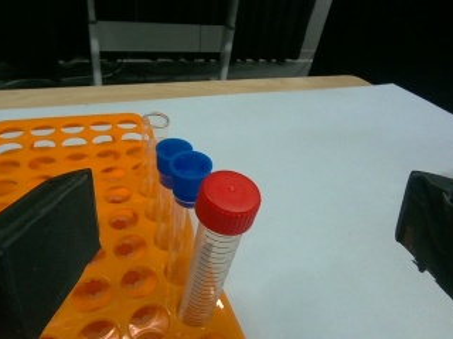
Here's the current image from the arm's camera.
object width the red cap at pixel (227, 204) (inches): 0.8
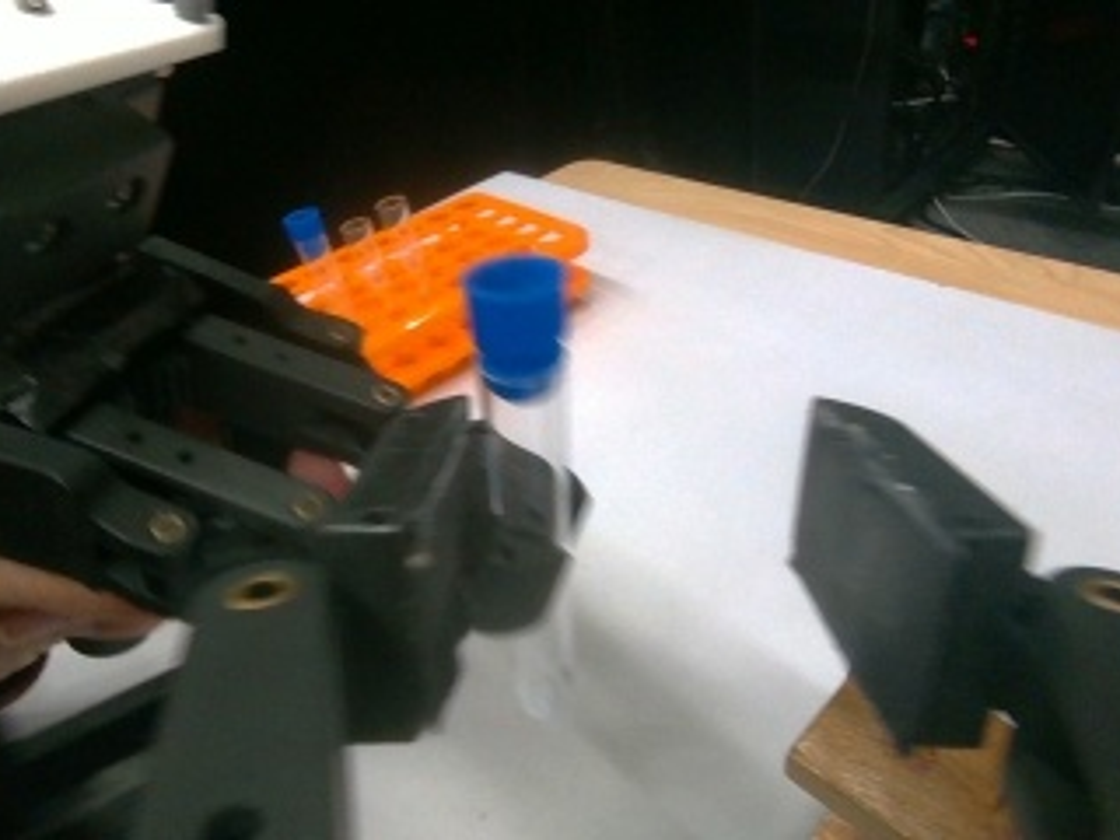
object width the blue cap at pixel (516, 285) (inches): 0.5
